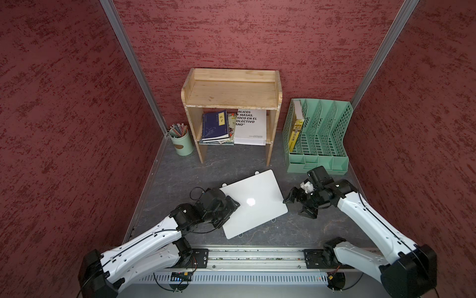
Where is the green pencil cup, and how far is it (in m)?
(185, 148), 1.063 m
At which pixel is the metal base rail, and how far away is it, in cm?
(198, 265), 73.8 cm
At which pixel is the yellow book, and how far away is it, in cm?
(292, 144), 106.1 cm
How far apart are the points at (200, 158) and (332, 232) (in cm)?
76.4
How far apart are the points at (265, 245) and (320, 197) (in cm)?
34.8
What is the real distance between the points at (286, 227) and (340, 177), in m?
0.442
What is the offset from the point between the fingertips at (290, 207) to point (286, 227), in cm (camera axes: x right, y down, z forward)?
-0.3, 11.6, 6.8
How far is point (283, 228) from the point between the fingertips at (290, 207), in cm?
13.7
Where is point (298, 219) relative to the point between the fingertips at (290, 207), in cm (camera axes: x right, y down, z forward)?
6.3, 8.5, 9.2
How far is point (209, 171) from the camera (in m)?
1.030
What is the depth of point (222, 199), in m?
0.587
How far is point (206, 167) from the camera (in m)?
1.051
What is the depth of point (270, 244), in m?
0.795
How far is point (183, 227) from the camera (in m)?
0.509
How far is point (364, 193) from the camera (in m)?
1.005
